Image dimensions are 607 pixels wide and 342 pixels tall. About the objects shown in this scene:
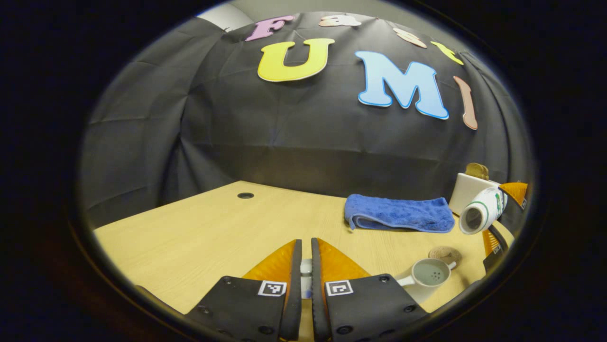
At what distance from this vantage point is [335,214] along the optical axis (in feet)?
1.441

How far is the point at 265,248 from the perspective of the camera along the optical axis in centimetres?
24.8

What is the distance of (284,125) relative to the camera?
58.4cm

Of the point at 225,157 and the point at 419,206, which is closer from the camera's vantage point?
the point at 419,206

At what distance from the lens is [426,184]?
1.593 feet

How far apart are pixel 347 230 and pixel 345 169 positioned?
11.32 inches

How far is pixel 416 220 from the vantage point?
0.315m

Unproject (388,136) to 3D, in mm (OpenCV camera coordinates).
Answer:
(299, -159, 496)

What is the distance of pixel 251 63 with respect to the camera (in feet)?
1.711

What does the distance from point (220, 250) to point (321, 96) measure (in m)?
0.627

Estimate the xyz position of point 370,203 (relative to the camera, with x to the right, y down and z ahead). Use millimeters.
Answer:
(201, 104, 451)

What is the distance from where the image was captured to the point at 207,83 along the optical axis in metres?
0.564

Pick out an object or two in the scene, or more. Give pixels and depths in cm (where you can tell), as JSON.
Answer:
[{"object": "light wooden tabletop", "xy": [199, 227], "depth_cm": 26.2}, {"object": "open white ceramic teapot", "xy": [428, 276]}]

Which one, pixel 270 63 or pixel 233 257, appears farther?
pixel 270 63

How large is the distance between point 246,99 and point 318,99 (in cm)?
32.1

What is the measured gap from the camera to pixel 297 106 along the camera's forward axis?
0.556 metres

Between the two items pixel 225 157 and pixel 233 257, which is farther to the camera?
pixel 225 157

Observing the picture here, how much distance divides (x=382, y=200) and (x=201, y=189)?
0.801 m
